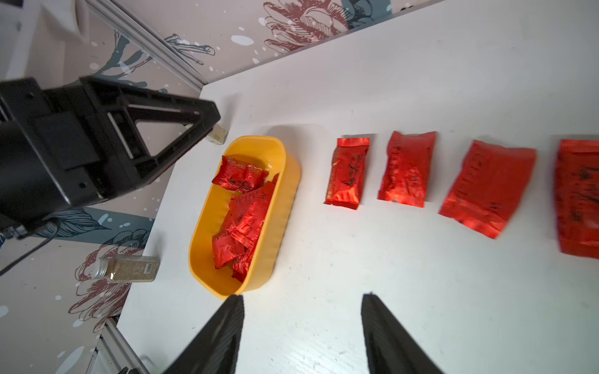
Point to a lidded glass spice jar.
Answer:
[129, 268]

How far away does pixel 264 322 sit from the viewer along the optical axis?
0.328m

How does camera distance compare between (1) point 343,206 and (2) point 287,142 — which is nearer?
(1) point 343,206

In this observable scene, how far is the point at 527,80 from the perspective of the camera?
0.243 m

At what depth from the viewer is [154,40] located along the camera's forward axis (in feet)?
1.971

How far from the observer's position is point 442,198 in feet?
0.830

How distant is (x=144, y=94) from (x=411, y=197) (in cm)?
27.2

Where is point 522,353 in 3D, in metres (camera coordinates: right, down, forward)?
(0.198, 0.140, 0.187)

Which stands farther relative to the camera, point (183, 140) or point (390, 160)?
point (390, 160)

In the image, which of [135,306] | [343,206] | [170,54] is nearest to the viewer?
[343,206]

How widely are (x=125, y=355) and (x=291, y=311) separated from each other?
48.2 centimetres

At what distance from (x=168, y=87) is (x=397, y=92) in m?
0.676

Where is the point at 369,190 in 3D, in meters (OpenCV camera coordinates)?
(0.100, 0.008, 0.302)

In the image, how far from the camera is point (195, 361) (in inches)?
2.33

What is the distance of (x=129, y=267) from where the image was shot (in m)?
0.479

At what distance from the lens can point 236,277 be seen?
355 mm

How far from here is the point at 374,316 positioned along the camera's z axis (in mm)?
80

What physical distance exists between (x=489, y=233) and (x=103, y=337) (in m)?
0.874

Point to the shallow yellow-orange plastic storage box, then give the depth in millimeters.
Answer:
[291,181], 343 millimeters
